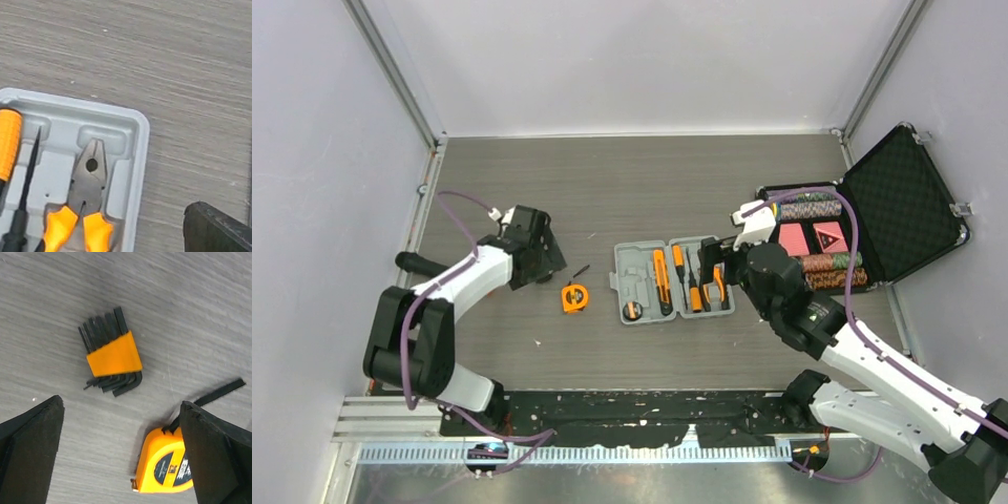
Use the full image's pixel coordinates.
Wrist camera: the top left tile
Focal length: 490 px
[request] Tell me the distance from the viewpoint to the point at (159, 177).
[reply] approx. 373 mm
[request] Estimate the camera's range to the point at (211, 38).
[reply] approx. 430 mm
[request] So how far away from us is the point at (138, 184) in this picture?
[reply] approx. 345 mm
[request] I'd like the distance from the camera to the point at (173, 8).
[reply] approx. 439 mm
[request] Give me the depth of the point at (244, 111).
[reply] approx. 406 mm
[request] The point at (219, 86) vs the point at (87, 221): how much deeper into the scene is the first?
[reply] approx. 85 mm
[request] Can you measure the point at (211, 38) to the point at (173, 8)?
[reply] approx. 42 mm
